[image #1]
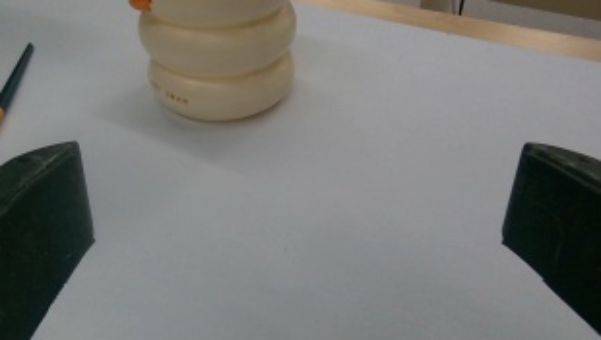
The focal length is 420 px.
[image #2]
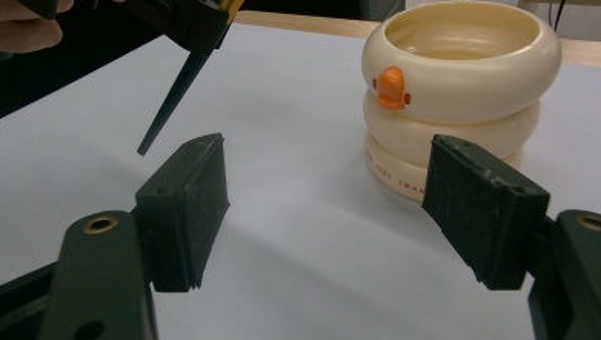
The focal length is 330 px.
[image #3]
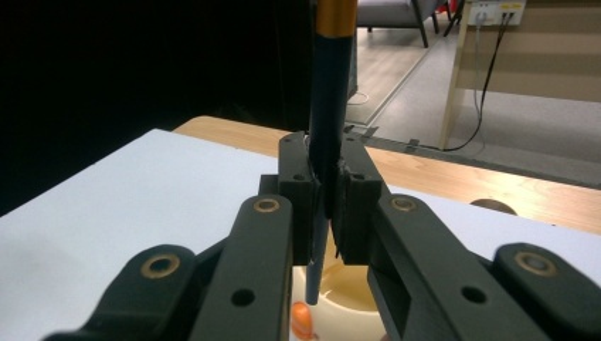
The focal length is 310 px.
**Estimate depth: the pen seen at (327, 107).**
3.3in

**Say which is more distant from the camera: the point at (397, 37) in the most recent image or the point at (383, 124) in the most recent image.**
the point at (397, 37) in the most recent image

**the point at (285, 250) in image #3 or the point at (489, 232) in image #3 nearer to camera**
the point at (285, 250) in image #3

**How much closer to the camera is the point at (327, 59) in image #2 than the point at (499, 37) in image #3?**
30.4in

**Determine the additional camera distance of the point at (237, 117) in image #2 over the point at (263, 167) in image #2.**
2.5in

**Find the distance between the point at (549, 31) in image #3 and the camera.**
43.2in

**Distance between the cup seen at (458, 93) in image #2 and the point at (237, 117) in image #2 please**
9.3in

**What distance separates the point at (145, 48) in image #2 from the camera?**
20.0in

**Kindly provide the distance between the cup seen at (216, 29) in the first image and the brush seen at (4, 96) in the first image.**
7.0in

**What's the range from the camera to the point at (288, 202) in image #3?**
3.1in

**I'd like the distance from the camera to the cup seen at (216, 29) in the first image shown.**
9.3in

